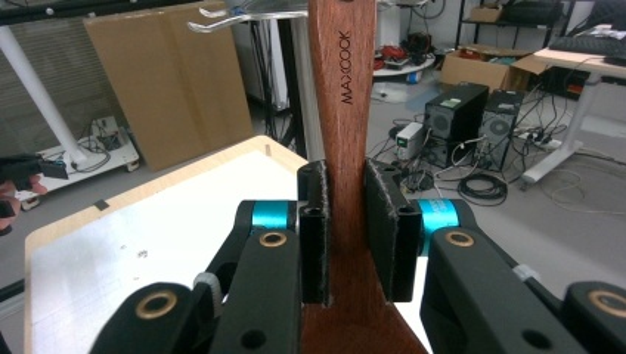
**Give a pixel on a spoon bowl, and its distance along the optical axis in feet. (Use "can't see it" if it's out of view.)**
can't see it

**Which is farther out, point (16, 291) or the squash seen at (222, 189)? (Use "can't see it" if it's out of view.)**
can't see it

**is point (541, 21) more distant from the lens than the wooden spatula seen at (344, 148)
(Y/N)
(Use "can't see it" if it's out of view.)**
Y

